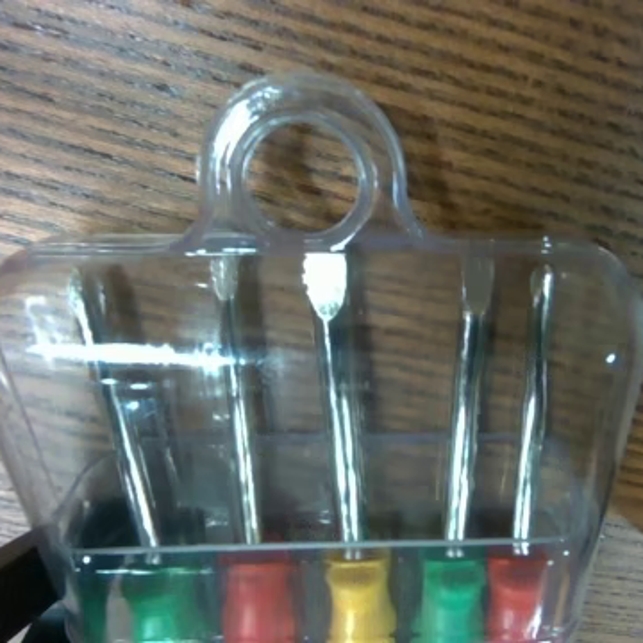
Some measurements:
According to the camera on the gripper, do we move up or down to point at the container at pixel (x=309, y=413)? Up.
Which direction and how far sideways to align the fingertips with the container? Left by 12 millimeters.
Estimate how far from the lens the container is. ~84 millimeters.
